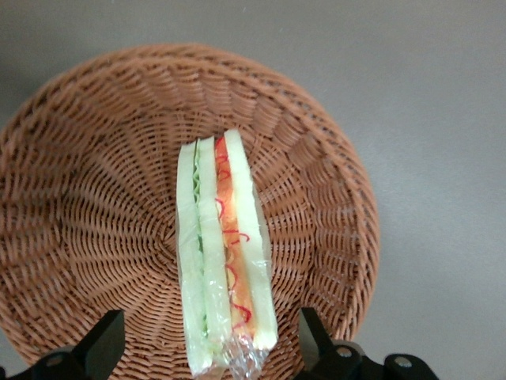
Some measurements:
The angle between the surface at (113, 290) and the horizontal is 2 deg.
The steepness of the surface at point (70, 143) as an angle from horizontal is 63 deg.
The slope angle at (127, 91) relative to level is 61 deg.
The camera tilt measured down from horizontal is 81 deg.
